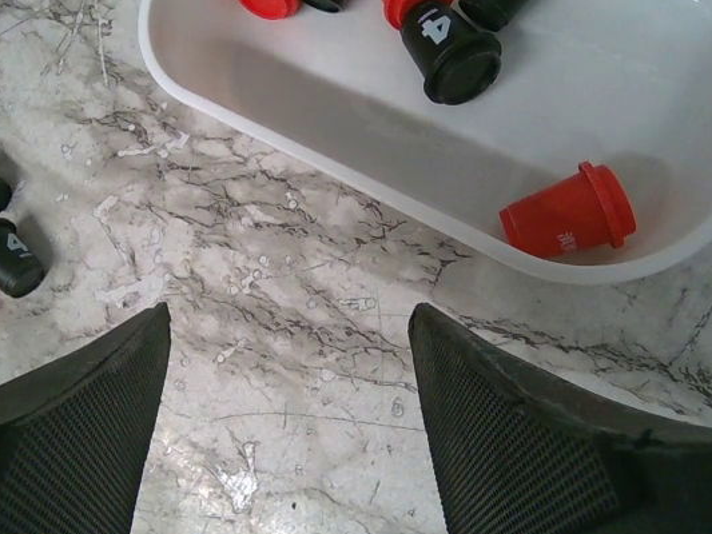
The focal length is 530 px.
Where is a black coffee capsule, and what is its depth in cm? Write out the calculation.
Position in the image: (457, 58)
Endpoints: (416, 64), (487, 33)
Size in the image = √((487 − 416)² + (64 − 33)²) = 77 px
Real size ≈ 3.1 cm
Depth = focal length × real size ÷ size in the image = 530 × 3.1 ÷ 77 = 21.3 cm
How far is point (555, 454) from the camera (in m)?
0.068
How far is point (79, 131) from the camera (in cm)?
31.8
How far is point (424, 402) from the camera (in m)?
0.135
